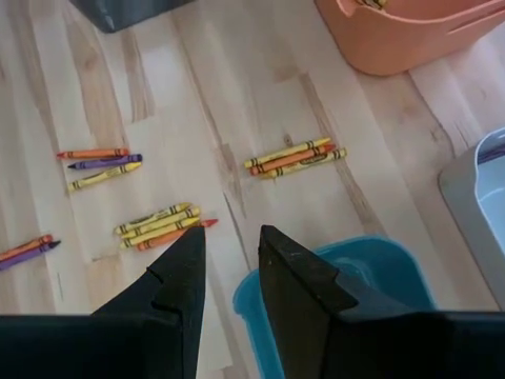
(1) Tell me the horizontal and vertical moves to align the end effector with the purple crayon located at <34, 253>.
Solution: Left 8.3 in and down 6.1 in
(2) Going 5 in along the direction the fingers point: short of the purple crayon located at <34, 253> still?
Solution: Yes
